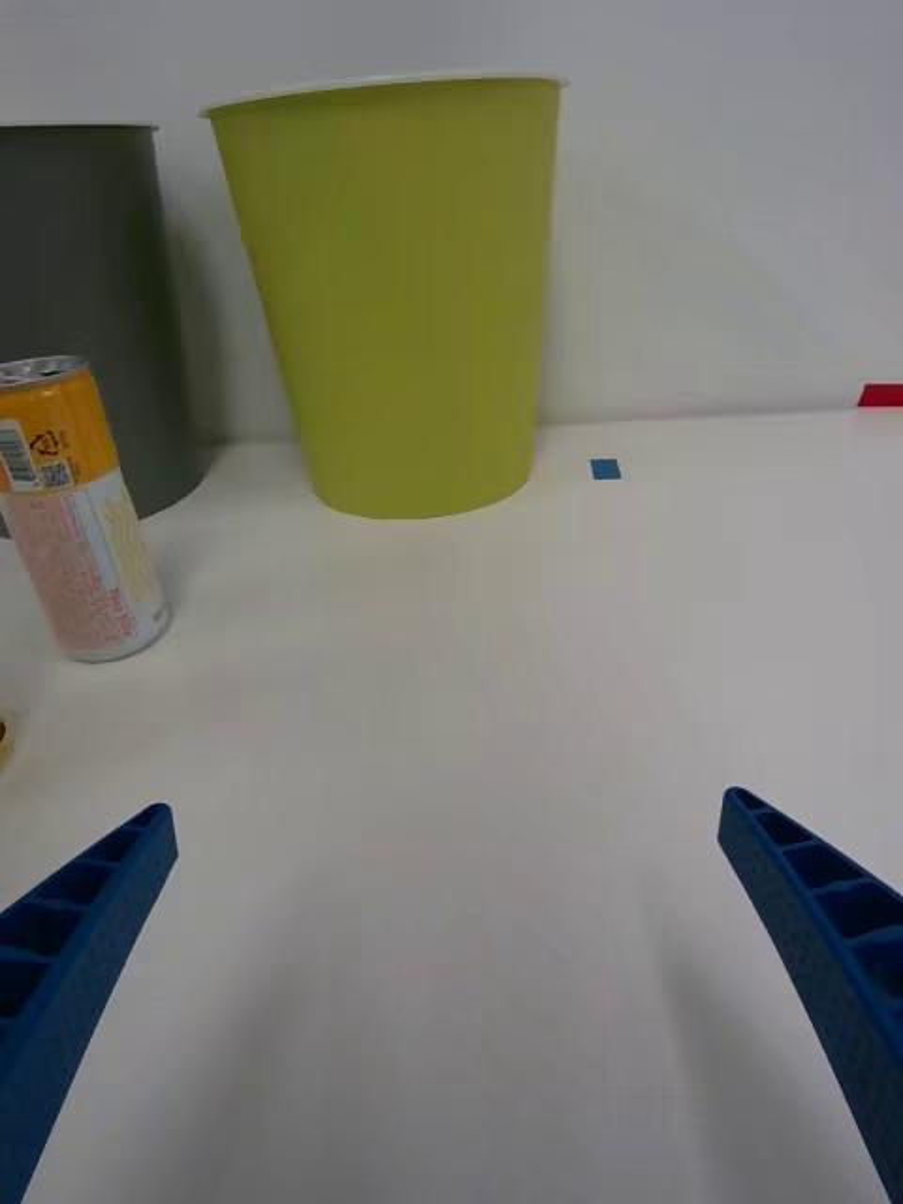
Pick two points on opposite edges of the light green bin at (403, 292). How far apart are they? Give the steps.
True size ≈ 23.1 cm
Edge pixels: (381, 79), (381, 518)
Size in the image = 518 − 79 = 439 px
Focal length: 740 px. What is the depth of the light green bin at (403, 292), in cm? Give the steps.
Distance = focal length × true size ÷ size in the image = 740 × 23.1 ÷ 439 = 38.9 cm
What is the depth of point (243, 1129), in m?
0.178
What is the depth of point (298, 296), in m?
0.407
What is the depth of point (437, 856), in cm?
24.4
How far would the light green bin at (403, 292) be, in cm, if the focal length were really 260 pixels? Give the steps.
Distance = focal length × true size ÷ size in the image = 260 × 23.1 ÷ 439 = 13.7 cm
